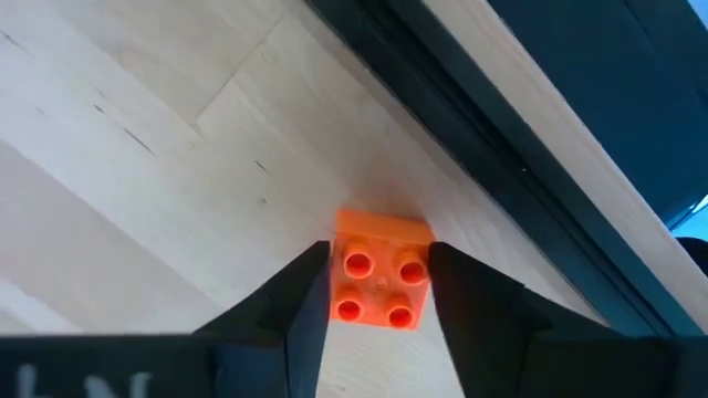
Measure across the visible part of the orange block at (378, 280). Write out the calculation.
Physical span: about 3.3 cm
Endpoints: (373, 324), (387, 217)
Span in the image = sqrt((387 - 373)^2 + (324 - 217)^2) = 108 px
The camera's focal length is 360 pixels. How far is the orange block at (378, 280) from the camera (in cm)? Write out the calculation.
Depth = focal length * physical span / span in the image = 360 * 3.3 / 108 = 11.0 cm
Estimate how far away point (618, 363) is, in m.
0.04
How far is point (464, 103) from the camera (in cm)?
9.4
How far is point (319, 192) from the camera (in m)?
0.11
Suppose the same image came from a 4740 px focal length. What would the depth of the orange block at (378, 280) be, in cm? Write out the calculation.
Depth = focal length * physical span / span in the image = 4740 * 3.3 / 108 = 144.8 cm
